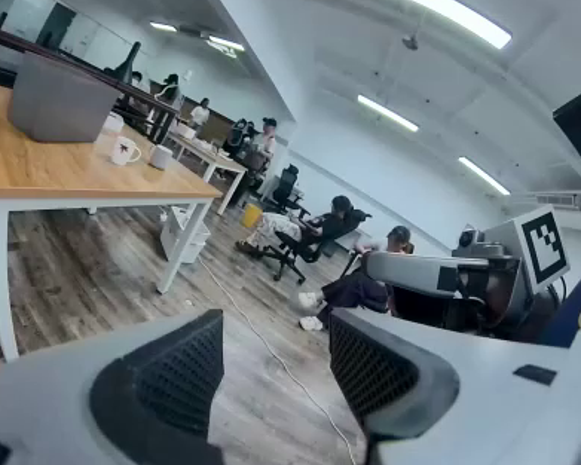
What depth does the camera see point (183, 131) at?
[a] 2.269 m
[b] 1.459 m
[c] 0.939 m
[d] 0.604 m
a

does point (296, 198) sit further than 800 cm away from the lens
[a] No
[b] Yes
a

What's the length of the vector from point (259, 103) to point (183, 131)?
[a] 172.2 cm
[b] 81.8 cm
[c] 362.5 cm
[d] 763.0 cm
c

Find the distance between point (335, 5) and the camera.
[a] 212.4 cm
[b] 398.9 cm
a

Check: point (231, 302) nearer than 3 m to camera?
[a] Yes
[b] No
a

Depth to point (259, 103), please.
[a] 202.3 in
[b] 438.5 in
a

